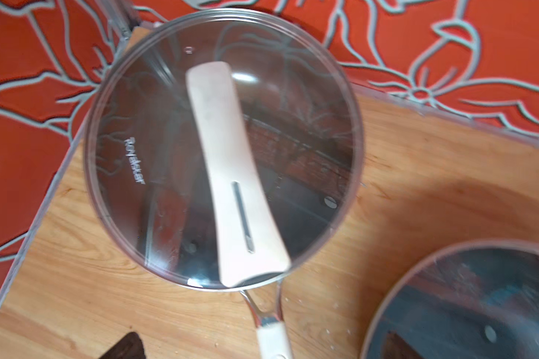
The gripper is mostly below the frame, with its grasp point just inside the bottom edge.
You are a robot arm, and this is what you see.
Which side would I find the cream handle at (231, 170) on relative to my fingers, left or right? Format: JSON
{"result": "left"}
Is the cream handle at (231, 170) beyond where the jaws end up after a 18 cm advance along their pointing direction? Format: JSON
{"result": false}
